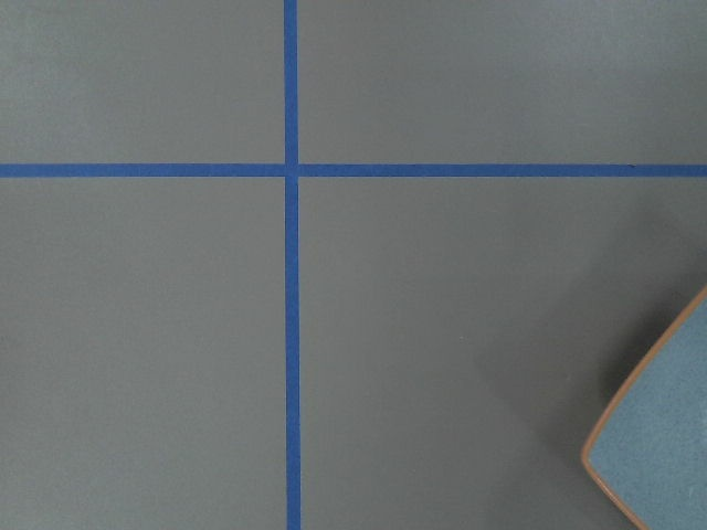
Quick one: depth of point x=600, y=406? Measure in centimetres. roughly 38.8 cm
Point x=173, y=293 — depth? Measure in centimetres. roughly 37.6 cm
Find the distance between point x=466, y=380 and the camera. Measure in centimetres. roughly 38.4 cm
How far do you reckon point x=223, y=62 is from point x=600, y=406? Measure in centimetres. roughly 38.8 cm
